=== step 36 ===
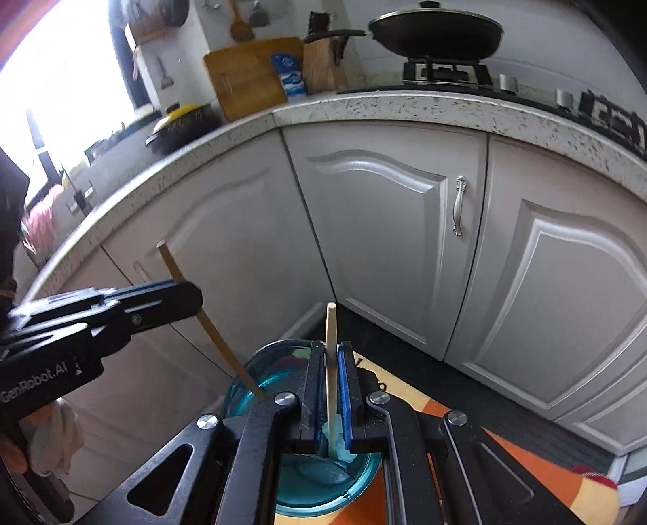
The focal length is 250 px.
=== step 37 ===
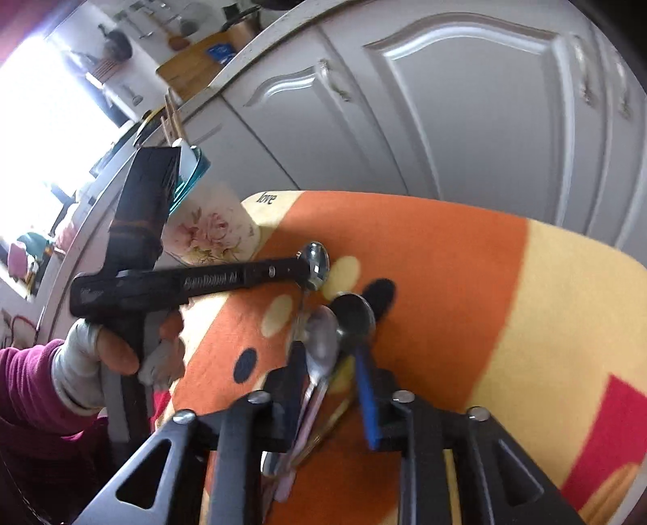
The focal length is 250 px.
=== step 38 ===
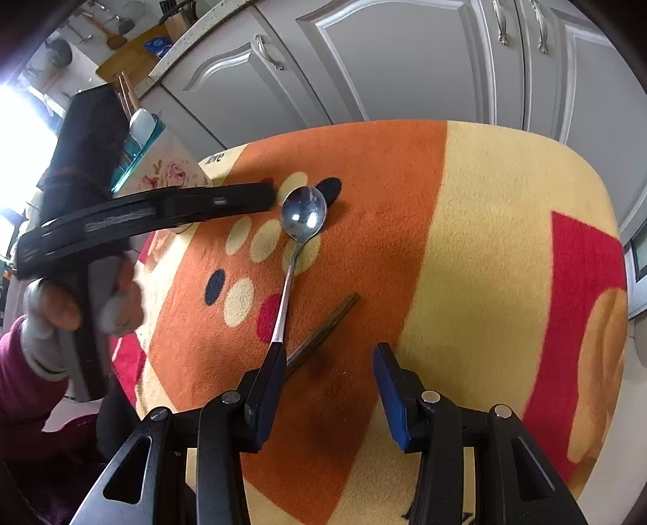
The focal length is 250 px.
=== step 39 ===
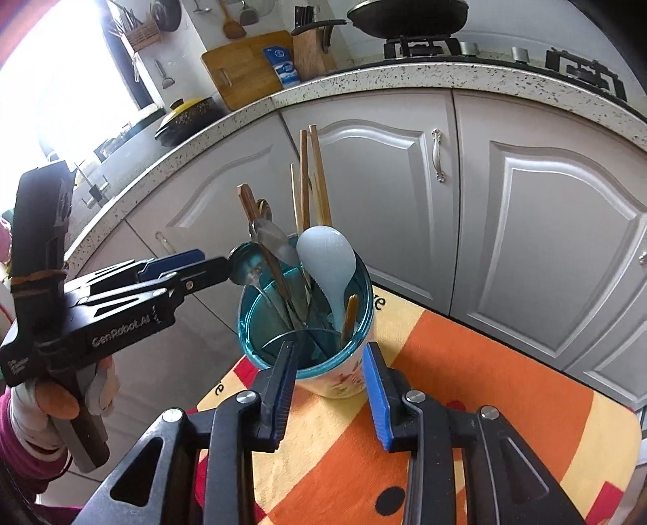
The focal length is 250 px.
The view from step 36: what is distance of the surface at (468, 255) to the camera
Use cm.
39
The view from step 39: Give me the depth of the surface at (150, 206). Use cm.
42
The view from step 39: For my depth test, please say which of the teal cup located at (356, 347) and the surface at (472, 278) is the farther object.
surface at (472, 278)
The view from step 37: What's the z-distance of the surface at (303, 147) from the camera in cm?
64
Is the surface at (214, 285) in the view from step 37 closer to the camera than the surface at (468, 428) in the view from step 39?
No
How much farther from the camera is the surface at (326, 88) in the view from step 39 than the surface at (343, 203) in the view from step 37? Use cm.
12
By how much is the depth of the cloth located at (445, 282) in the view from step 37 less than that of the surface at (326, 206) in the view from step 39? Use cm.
4
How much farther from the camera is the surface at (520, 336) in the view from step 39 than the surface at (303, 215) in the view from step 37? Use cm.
25
